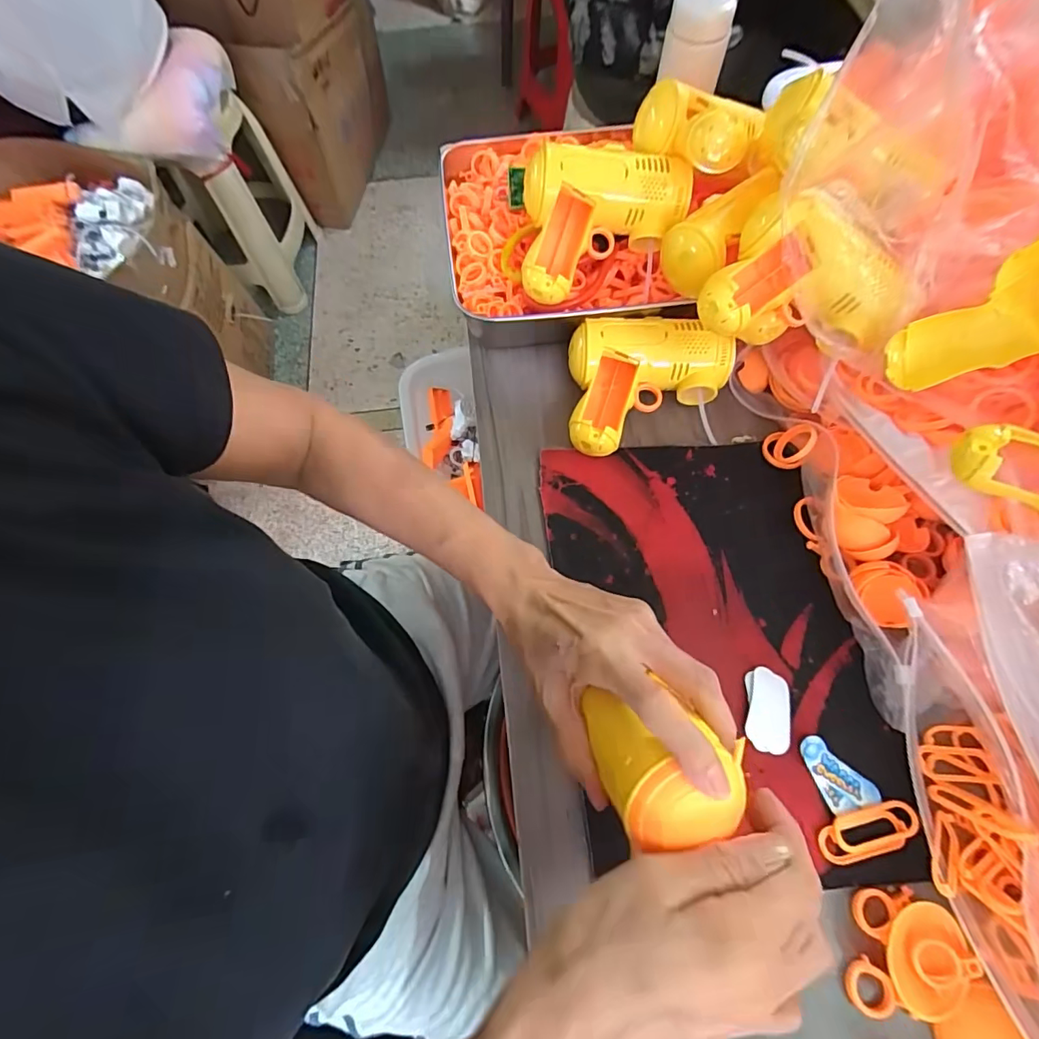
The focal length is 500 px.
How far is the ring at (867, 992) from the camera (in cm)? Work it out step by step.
Endpoints: (846, 966), (894, 1014)
Physical span ~ 3.9 cm
Span in pixels = sqrt((894 - 846)**2 + (1014 - 966)**2) = 68 px
Depth = focal length * physical span / span in pixels = 500 * 3.9 / 68 = 28.7 cm
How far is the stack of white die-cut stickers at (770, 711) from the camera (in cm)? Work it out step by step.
Endpoints: (766, 667), (766, 754)
Physical span ~ 6.0 cm
Span in pixels = 754 - 667 = 87 px
Depth = focal length * physical span / span in pixels = 500 * 6.0 / 87 = 34.5 cm
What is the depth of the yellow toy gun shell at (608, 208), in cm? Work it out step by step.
Endpoints: (522, 196), (692, 196)
Physical span ~ 13.9 cm
Span in pixels = 692 - 522 = 170 px
Depth = focal length * physical span / span in pixels = 500 * 13.9 / 170 = 40.9 cm
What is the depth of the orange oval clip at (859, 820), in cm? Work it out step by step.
Endpoints: (818, 849), (918, 817)
Physical span ~ 6.6 cm
Span in pixels = sqrt((918 - 818)**2 + (849 - 817)**2) = 105 px
Depth = focal length * physical span / span in pixels = 500 * 6.6 / 105 = 31.4 cm
